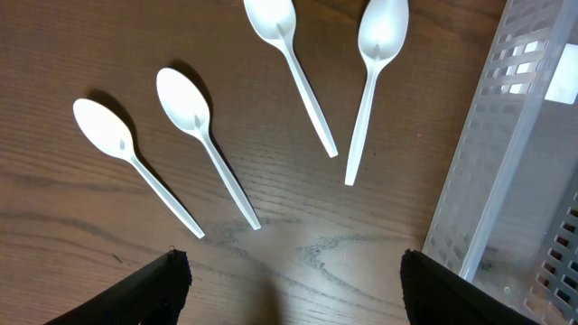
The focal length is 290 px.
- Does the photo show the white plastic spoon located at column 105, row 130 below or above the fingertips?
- Above
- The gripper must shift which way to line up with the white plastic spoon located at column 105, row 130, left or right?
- Left
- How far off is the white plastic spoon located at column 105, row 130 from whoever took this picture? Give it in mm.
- 269 mm
